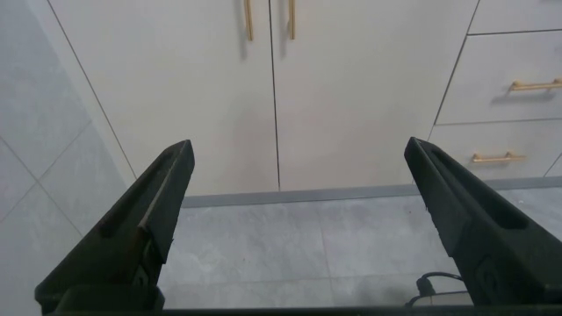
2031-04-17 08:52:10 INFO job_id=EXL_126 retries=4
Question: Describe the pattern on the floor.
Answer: The floor has thin straight lines between large tiles with a faint mottled look.

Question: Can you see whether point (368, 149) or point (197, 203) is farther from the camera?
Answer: point (197, 203)

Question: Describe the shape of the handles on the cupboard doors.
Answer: They are slim, straight upright bars.

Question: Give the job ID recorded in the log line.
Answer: EXL_126

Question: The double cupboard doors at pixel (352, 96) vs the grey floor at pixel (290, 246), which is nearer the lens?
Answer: the double cupboard doors

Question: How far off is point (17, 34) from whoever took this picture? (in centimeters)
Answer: 49 cm

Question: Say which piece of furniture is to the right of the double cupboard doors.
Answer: a stack of drawers

